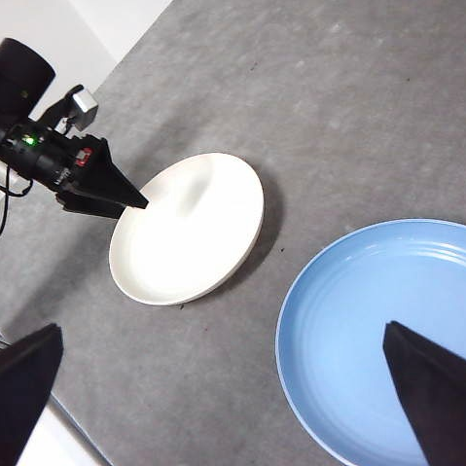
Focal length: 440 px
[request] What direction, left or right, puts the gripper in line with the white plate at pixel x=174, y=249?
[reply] From what I can see, left.
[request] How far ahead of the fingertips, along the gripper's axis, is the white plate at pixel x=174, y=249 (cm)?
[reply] Approximately 35.7cm.
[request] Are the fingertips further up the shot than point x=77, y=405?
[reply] Yes.
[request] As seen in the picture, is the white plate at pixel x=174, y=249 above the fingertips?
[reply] Yes.
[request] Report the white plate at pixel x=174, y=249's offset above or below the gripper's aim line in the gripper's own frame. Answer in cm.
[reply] Shift 13.0cm down.
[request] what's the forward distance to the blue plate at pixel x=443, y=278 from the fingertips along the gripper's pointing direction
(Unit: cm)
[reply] Still 20.7cm.
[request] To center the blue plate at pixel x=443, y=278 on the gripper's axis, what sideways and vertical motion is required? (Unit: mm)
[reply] It's 174mm right and 89mm down in the gripper's frame.
